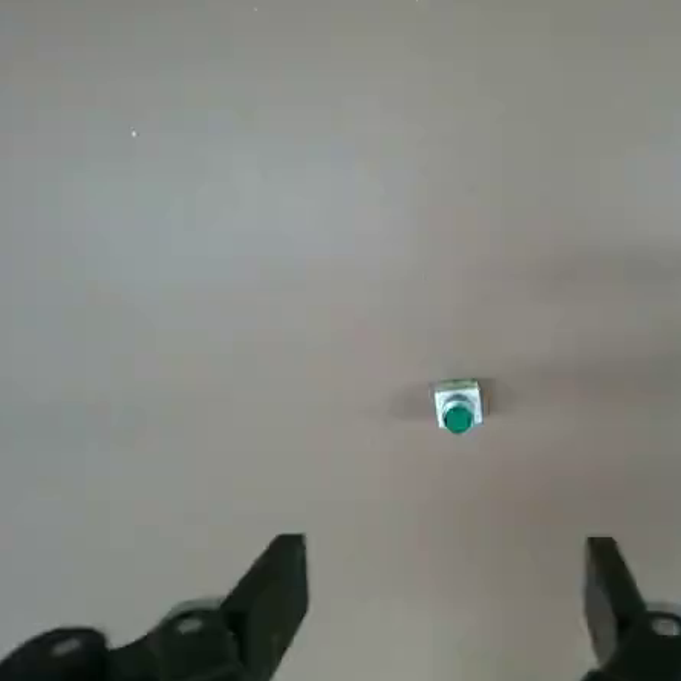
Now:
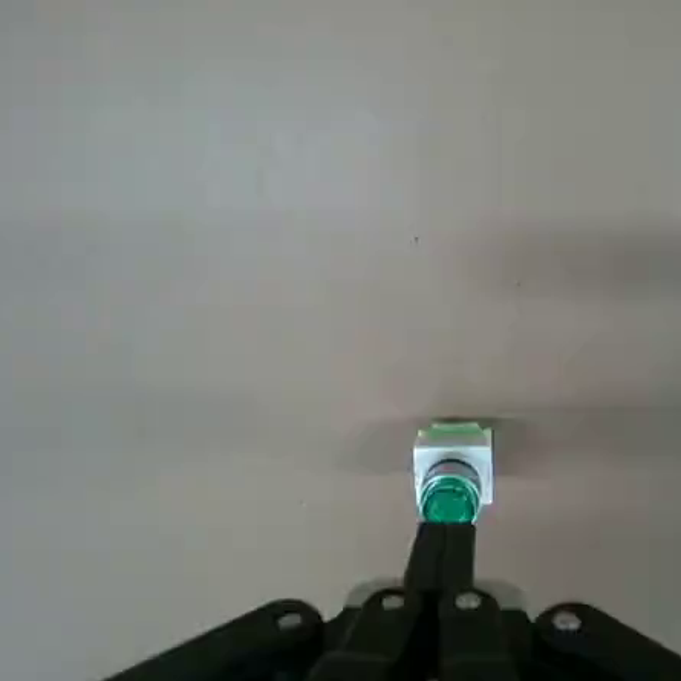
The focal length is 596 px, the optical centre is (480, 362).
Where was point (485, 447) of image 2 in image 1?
[475, 390]
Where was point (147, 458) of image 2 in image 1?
[275, 419]
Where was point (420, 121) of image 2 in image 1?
[424, 212]
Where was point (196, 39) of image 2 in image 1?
[298, 178]
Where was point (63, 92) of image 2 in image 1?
[225, 212]
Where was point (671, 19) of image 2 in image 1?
[557, 147]
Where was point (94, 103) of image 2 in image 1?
[242, 216]
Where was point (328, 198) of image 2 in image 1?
[375, 258]
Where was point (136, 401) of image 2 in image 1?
[268, 385]
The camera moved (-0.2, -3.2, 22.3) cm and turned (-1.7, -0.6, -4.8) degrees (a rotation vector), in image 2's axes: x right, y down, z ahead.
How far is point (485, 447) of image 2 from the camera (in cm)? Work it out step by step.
Match in image 1: (475, 390)
Lens distortion: small
Without the rotation = (475, 390) rotated by (1.7, 0.6, 4.8) degrees = (480, 372)
Shift in y = 372 - 447 = -75 px
Pixels from centre = 372 - 362 = 10 px
Depth = (focal length * move down - pixels from centre * move ahead) / shift = (596 * (-3.2) - 10 * 22.3) / (-75) = (-1907.2 - 223) / (-75) = -2130.2 / (-75) = 28.4 cm
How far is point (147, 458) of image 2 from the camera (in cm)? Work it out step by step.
Match in image 1: (275, 419)
Lens distortion: small
Without the rotation = (275, 419) rotated by (1.7, 0.6, 4.8) degrees = (279, 384)
Shift in x = 279 - 147 = 132 px
Pixels from centre = 279 - 480 = -201 px
Depth = (focal length * move right - pixels from centre * move ahead) / shift = (596 * (-0.2) - (-201) * 22.3) / 132 = (-119.2 - (-4482.3)) / 132 = 4363.1 / 132 = 33.1 cm
